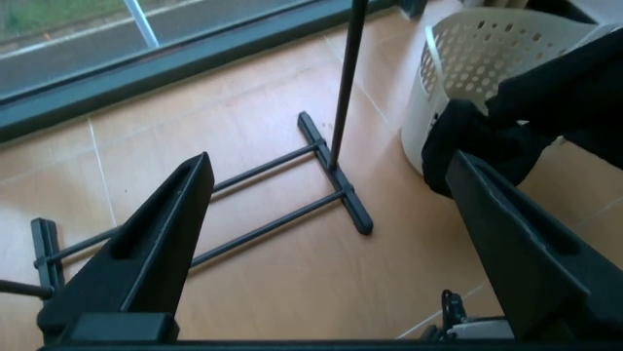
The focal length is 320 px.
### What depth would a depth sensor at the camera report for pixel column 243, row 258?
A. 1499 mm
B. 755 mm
B. 755 mm

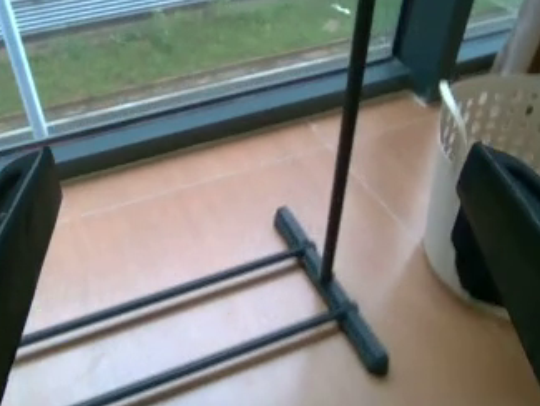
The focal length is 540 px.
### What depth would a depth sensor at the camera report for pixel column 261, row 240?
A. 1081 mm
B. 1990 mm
A. 1081 mm

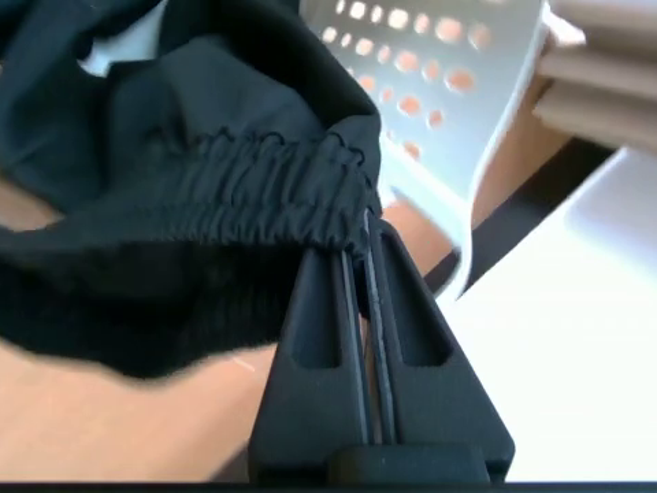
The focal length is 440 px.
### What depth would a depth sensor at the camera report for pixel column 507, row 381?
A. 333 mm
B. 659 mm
B. 659 mm

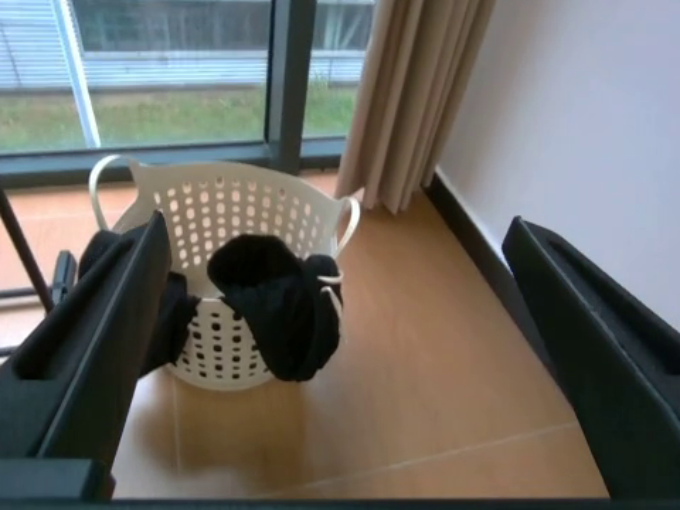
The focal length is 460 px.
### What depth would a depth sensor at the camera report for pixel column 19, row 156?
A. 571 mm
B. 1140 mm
B. 1140 mm

